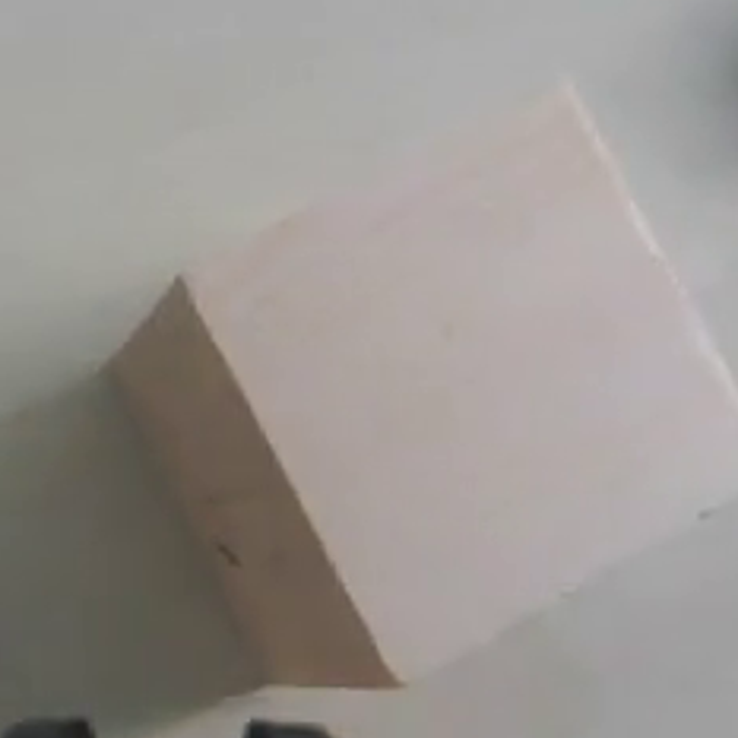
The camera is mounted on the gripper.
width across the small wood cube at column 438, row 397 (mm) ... 99
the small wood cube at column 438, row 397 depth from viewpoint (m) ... 0.258
